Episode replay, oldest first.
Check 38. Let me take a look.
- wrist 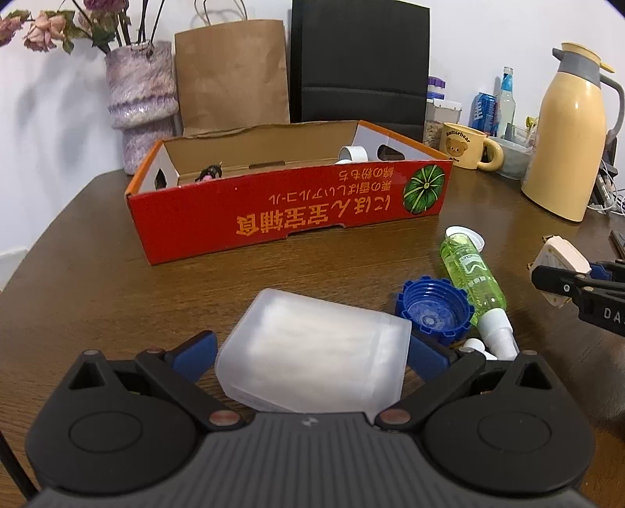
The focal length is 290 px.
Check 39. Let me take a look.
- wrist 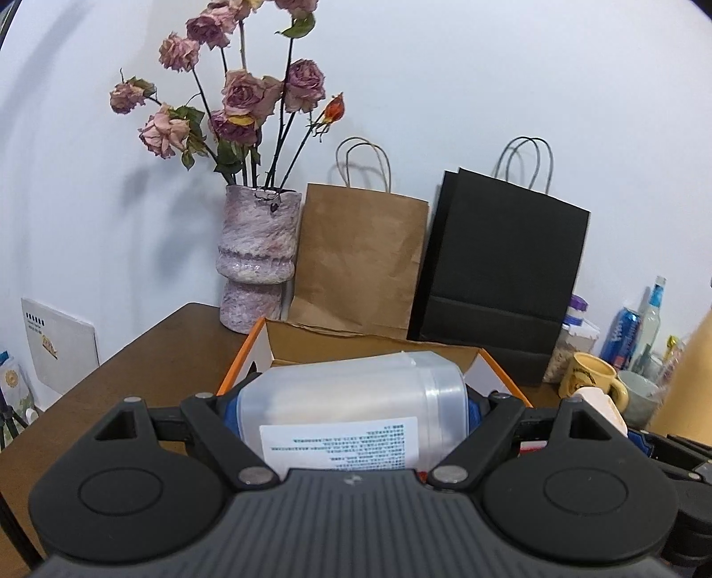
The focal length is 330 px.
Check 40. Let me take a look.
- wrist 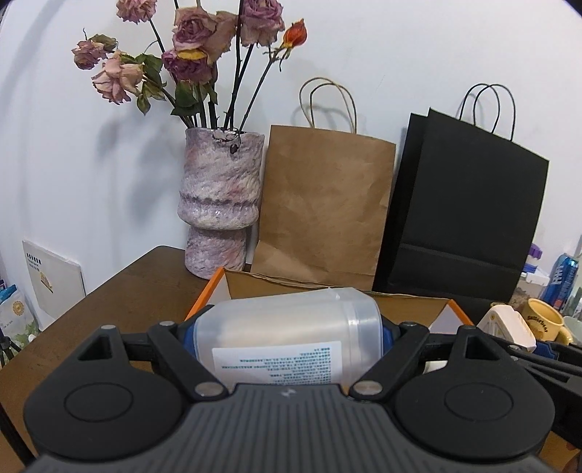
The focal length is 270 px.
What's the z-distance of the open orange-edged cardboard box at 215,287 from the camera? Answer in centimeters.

30.4

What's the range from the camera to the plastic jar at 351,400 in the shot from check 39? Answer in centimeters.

9.7

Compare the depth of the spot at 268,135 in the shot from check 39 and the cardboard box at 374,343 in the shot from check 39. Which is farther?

spot at 268,135 in the shot from check 39

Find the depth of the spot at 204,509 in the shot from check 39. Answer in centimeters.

4.6

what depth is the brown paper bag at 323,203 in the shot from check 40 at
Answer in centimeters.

41.9

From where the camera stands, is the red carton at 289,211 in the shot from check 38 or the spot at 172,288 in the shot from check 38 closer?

spot at 172,288 in the shot from check 38

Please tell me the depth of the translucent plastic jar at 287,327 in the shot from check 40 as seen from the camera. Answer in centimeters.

9.7

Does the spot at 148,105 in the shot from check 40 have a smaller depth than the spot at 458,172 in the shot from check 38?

Yes

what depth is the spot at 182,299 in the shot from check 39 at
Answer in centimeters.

65.8

